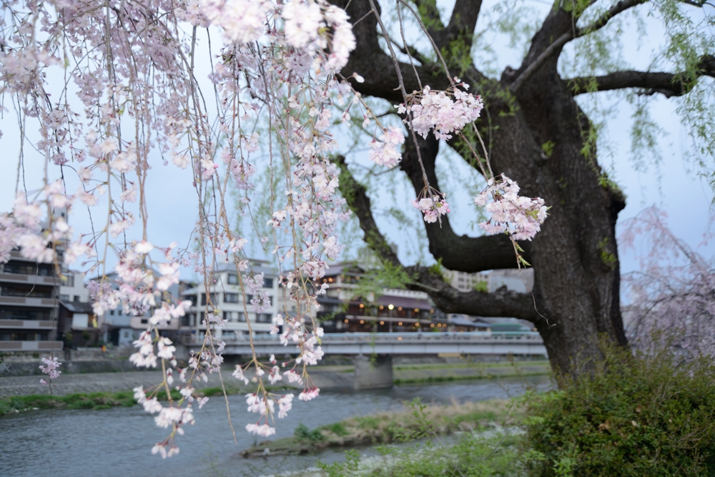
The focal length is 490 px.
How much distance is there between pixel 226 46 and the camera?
2162mm

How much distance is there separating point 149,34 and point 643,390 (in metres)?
3.91

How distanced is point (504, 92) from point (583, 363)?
2.56 metres

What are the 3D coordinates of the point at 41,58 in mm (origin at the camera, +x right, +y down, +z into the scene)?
(-902, -513, 1413)

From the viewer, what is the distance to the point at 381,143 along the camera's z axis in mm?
1665

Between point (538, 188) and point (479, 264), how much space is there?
3.48ft

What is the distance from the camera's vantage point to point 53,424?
30.0ft

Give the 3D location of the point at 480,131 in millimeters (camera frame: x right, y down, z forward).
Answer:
(1259, -1088, 5047)

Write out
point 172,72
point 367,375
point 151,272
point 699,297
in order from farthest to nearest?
point 367,375, point 699,297, point 172,72, point 151,272

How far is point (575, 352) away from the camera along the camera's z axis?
15.3 ft

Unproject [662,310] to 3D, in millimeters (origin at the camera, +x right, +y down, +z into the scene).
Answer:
(3879, 919, 6289)

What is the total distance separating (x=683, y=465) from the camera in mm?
3203

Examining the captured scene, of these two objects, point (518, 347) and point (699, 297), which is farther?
point (518, 347)

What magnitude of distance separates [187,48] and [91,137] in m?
1.28

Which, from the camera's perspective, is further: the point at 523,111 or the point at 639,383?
the point at 523,111

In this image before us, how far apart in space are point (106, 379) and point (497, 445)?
45.2ft

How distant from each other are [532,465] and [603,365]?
3.51 feet

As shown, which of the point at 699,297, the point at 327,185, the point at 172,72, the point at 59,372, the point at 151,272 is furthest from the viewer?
the point at 699,297

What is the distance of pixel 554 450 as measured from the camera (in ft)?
11.5

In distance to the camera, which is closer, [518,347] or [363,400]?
[363,400]

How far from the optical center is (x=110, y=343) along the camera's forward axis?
2148 centimetres

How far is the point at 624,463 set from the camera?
125 inches

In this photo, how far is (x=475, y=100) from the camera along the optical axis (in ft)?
5.88
